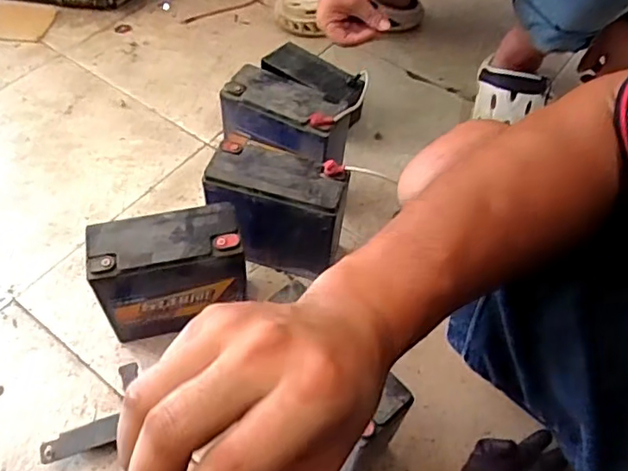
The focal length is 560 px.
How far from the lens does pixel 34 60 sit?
108.9cm

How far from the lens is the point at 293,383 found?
21.6cm

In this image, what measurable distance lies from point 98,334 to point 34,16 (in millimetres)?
792

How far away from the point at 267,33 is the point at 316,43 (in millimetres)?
103

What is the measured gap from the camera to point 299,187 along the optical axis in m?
0.71

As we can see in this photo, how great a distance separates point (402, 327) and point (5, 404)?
0.61 metres

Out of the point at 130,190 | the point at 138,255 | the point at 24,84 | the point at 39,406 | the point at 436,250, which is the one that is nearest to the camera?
the point at 436,250

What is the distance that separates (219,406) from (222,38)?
3.544ft

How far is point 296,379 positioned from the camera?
217 mm

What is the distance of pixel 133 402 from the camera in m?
0.22

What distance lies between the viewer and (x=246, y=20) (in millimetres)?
1216

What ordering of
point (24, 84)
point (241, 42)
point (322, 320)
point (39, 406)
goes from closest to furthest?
point (322, 320), point (39, 406), point (24, 84), point (241, 42)

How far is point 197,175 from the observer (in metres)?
0.92

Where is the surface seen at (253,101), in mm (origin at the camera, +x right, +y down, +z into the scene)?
(-88, -193, 802)

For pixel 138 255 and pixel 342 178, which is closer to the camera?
pixel 138 255

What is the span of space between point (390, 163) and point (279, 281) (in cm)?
29.6

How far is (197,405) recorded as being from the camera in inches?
8.28

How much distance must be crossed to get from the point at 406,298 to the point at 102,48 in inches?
41.26

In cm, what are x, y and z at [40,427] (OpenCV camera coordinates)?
(-34.0, 23.8, 67.8)

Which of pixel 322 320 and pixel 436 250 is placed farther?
pixel 436 250

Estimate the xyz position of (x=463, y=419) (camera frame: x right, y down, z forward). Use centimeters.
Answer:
(18.8, 23.2, 71.7)

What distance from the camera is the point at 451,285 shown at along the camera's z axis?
1.035 feet

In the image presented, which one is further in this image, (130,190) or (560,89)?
(560,89)
